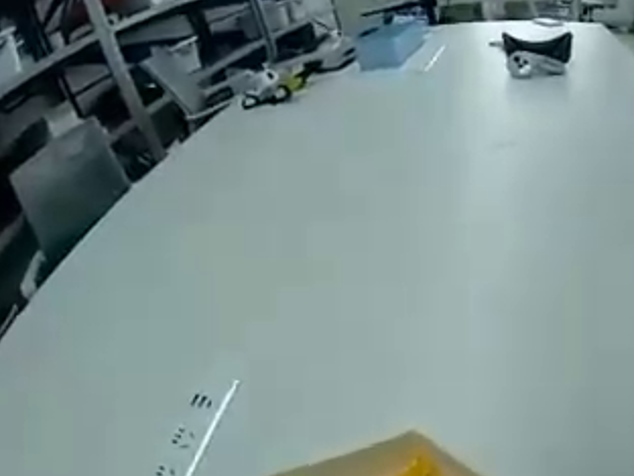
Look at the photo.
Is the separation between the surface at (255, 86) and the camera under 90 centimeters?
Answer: nope
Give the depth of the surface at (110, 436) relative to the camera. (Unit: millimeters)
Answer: 382 millimeters
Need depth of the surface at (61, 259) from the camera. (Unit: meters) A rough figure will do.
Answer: 1.47 meters
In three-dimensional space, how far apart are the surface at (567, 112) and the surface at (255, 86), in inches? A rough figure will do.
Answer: 32 inches
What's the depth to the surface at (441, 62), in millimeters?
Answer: 1046 millimeters
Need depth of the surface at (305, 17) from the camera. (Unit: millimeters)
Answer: 3629 millimeters
